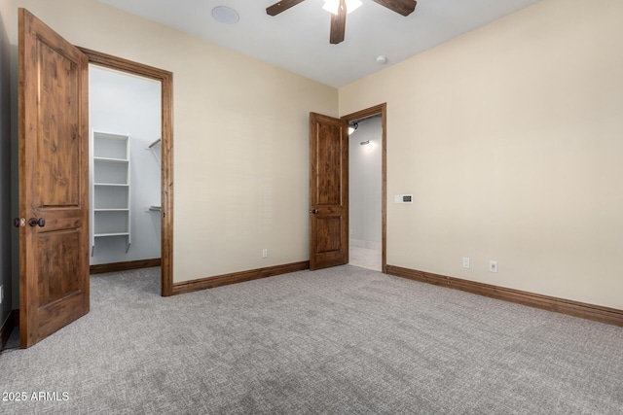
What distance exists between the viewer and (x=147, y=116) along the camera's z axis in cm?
455

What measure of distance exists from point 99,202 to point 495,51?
539cm

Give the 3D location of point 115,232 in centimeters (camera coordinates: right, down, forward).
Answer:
(-290, 37, 432)

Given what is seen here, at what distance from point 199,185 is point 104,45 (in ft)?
5.17

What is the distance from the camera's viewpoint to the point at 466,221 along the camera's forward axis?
3.32 m

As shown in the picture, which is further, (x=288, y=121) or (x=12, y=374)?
(x=288, y=121)

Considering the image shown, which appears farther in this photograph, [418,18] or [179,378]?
[418,18]

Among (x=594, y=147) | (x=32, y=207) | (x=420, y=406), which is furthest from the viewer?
(x=594, y=147)

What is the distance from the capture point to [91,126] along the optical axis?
413 cm

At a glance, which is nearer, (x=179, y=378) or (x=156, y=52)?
(x=179, y=378)

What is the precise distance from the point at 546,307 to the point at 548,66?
2.25 m

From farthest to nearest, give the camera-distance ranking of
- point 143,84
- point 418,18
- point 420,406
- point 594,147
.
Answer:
1. point 143,84
2. point 418,18
3. point 594,147
4. point 420,406

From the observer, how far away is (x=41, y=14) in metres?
2.51

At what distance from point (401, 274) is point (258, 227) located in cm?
204

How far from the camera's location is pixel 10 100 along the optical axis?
2.32 m

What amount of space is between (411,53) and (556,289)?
3082mm

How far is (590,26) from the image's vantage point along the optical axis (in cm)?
251

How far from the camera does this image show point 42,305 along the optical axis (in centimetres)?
213

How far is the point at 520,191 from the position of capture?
9.51 feet

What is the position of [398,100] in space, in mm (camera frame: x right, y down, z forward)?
(1195, -1469, 4008)

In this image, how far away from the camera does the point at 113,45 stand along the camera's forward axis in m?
2.84

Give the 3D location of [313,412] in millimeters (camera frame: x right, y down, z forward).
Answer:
(12, 973, 1384)

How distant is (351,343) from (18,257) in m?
2.78
